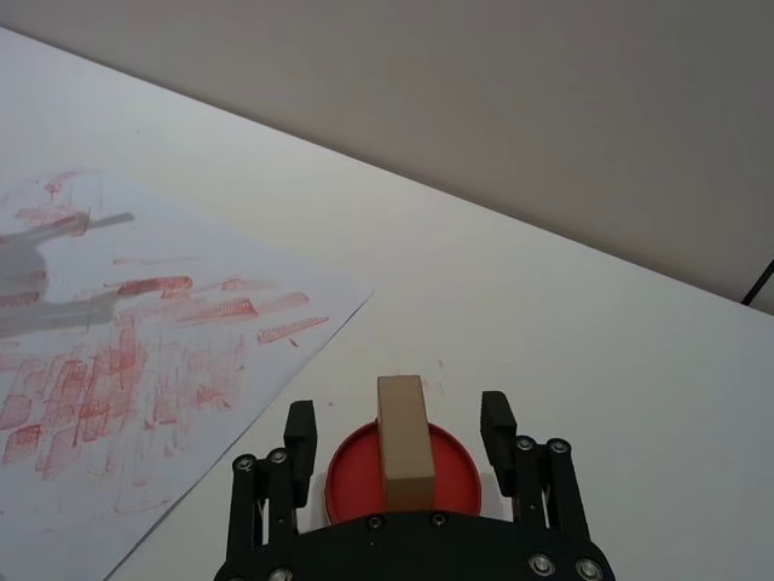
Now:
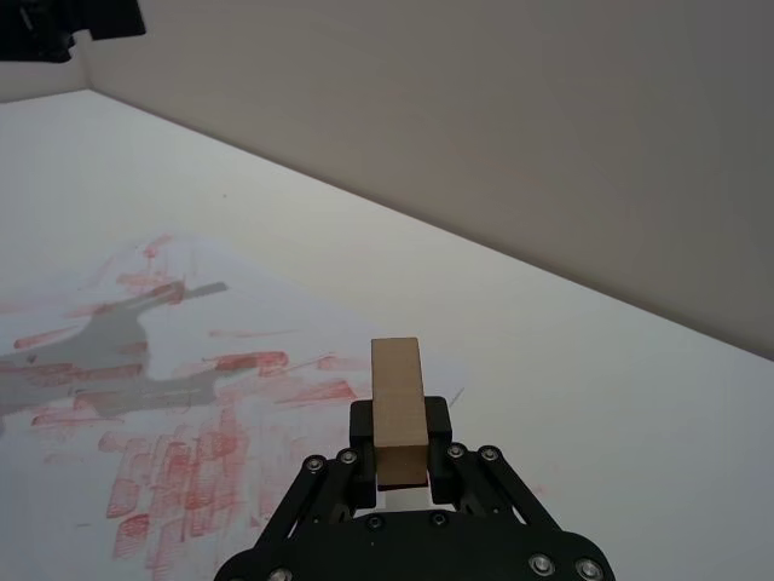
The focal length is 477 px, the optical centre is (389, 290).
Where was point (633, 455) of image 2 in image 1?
[517, 355]
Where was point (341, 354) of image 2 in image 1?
[246, 275]
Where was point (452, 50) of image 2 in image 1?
out of view
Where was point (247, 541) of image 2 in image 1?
[139, 442]
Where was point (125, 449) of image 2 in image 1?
[18, 369]
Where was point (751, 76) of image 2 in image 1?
out of view
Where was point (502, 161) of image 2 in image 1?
[412, 87]
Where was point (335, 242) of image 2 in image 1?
[249, 174]
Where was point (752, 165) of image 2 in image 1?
[635, 82]
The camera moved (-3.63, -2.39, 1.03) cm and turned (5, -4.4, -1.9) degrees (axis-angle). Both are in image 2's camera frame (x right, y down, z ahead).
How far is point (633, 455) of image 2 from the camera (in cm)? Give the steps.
Same point in image 1: (517, 355)
Lens distortion: small
With the camera's turn undone = (517, 355) rotated by (-5, 4.4, 1.9) degrees = (557, 405)
Parallax in x = 557 - 633 = -76 px
Pixels from centre = 557 - 389 = 168 px
Depth = (focal length * move right - pixels from centre * move ahead) / parallax = (477 * (-3.63) - 168 * 1.03) / (-76) = (-1731.51 - 173.04) / (-76) = -1904.55 / (-76) = 25.1 cm
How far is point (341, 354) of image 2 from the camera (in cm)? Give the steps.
Same point in image 1: (246, 275)
Lens distortion: small
With the camera's turn undone = (246, 275) rotated by (-5, 4.4, 1.9) degrees = (285, 313)
Parallax in x = 285 - 341 = -56 px
Pixels from centre = 285 - 389 = -104 px
Depth = (focal length * move right - pixels from centre * move ahead) / parallax = (477 * (-3.63) - (-104) * 1.03) / (-56) = (-1731.51 - (-107.12)) / (-56) = -1624.39 / (-56) = 29.0 cm
